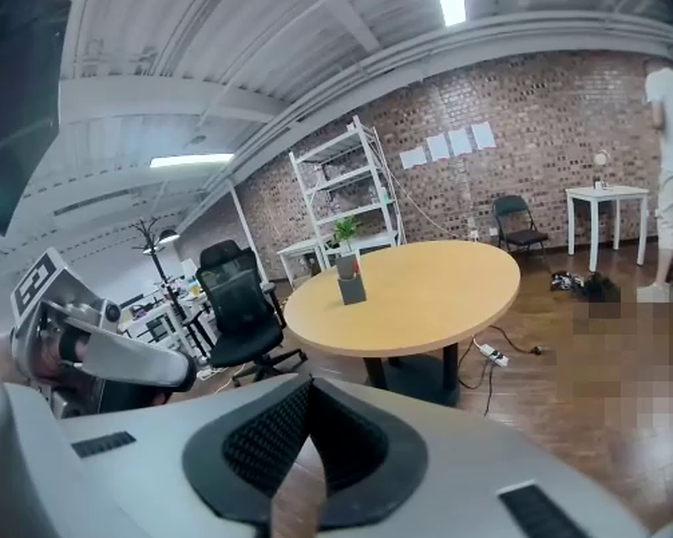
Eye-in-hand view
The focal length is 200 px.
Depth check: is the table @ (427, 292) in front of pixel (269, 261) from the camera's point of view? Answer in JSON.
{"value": true}

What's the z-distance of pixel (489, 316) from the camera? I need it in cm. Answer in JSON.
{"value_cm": 40}

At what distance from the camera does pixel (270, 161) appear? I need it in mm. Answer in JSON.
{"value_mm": 3180}

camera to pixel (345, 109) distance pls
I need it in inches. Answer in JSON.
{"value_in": 92}

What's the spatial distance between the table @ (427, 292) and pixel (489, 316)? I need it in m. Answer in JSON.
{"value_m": 0.22}

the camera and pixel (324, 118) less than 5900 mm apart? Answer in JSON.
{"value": true}

